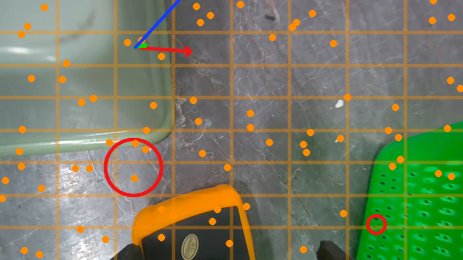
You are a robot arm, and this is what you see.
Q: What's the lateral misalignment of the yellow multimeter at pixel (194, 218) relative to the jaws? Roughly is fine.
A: left: 20 millimeters
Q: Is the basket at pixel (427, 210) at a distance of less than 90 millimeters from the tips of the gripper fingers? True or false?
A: false
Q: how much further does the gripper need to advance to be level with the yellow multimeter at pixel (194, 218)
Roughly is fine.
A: roughly 16 millimeters
